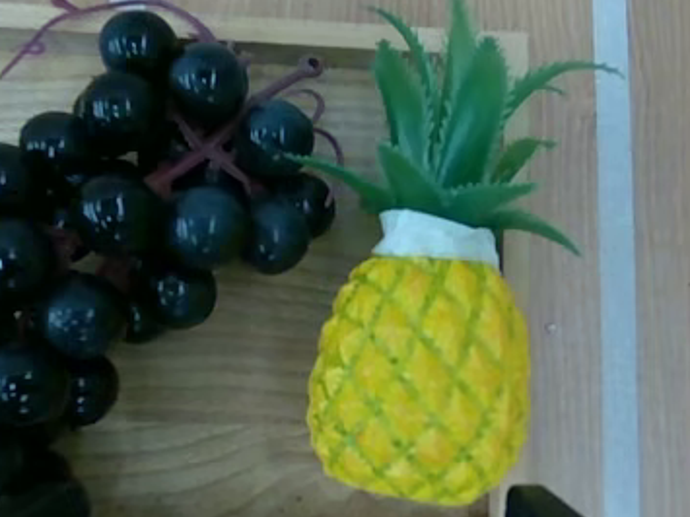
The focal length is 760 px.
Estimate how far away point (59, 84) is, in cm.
23.6
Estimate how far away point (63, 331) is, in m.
0.177
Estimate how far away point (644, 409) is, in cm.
24.3
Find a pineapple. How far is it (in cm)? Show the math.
Location: (420, 379)
Opposite edges: (399, 497), (466, 6)
Apparent span = √((466 - 399)² + (497 - 6)²) = 496 px
Actual span ≈ 12.3 cm
Distance from the camera = focal length × actual span / apparent span = 760 × 12.3 / 496 = 18.8 cm
